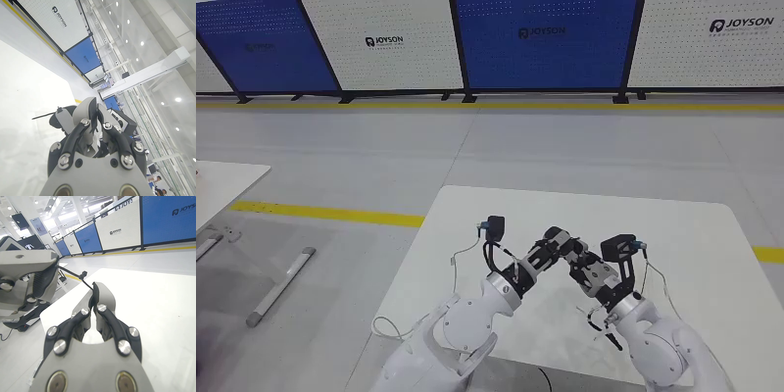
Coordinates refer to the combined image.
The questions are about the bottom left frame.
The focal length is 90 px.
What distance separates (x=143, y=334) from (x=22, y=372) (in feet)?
5.29

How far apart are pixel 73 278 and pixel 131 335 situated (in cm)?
235.9

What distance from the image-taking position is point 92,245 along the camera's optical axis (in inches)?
116.90

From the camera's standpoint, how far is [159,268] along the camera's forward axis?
1.45 m

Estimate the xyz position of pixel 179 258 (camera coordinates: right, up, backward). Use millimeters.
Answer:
(1379, 598, -1429)

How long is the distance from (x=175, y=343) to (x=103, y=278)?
1.497 feet

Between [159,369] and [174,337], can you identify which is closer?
[159,369]

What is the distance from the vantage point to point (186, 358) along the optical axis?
0.20 meters

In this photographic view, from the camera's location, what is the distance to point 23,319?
54.69 inches

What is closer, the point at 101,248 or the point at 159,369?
the point at 159,369

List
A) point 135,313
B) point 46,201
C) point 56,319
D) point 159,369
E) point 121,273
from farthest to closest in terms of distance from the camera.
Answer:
point 46,201 → point 121,273 → point 56,319 → point 135,313 → point 159,369

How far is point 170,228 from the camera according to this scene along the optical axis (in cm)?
160.2

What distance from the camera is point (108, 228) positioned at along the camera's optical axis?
2278 mm

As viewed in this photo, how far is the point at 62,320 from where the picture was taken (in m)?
0.42

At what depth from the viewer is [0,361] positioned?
1257 millimetres

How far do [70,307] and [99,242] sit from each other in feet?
9.56

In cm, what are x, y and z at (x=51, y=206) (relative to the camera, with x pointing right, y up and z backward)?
(-256.8, 481.9, -420.2)

